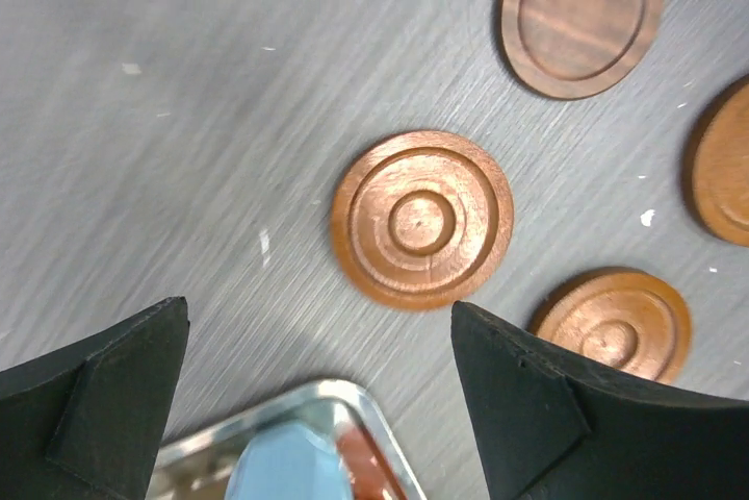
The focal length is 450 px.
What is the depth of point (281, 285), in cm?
28.5
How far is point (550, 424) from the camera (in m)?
0.08
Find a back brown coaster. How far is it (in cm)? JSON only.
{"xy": [574, 41], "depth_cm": 24.5}
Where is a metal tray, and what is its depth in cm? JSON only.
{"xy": [333, 405], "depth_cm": 30.6}
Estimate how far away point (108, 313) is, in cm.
28.4
